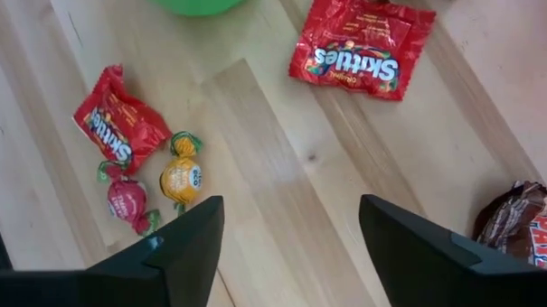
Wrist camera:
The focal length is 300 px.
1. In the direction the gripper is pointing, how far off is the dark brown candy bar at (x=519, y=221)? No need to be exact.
5 cm.
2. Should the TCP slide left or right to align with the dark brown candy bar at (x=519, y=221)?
Right.
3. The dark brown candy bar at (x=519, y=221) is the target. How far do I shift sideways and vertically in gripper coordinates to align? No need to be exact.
Right 13 cm; down 4 cm.
